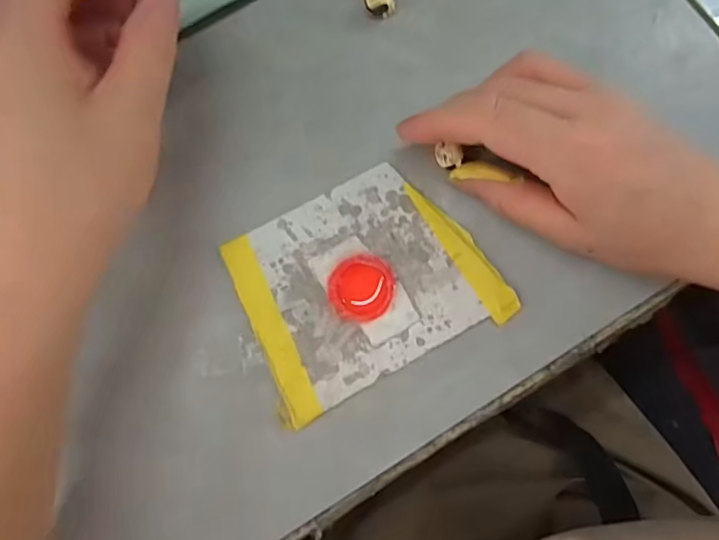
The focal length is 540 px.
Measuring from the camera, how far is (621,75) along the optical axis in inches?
10.52

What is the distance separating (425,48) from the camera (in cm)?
27.8

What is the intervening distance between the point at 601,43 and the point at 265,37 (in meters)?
0.176

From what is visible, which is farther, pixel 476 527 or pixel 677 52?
pixel 476 527

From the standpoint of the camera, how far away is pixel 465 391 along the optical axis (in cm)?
25.3

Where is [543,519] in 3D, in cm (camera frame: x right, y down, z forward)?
(11.5, 15.2, 35.7)

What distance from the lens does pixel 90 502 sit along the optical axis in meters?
0.259

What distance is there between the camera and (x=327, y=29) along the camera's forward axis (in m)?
0.275

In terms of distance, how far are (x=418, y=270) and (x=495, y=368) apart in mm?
56

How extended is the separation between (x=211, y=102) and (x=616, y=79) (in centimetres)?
20.8

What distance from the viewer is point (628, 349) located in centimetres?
44.3

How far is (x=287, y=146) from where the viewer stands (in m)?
0.272

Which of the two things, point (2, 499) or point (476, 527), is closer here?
point (2, 499)

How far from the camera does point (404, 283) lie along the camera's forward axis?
0.848ft

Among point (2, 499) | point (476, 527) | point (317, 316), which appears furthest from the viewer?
point (476, 527)

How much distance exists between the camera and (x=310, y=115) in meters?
0.273

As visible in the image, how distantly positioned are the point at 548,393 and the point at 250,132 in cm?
30.2

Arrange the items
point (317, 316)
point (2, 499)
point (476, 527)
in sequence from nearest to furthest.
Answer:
1. point (2, 499)
2. point (317, 316)
3. point (476, 527)

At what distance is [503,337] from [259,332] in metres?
0.112

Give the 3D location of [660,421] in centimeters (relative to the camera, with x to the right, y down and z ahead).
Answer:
(23.5, 11.5, 43.4)

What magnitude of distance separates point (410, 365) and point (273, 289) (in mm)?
72

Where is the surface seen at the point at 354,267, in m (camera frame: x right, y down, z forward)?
(-0.002, -0.002, 0.252)

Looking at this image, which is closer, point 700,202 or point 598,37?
point 700,202
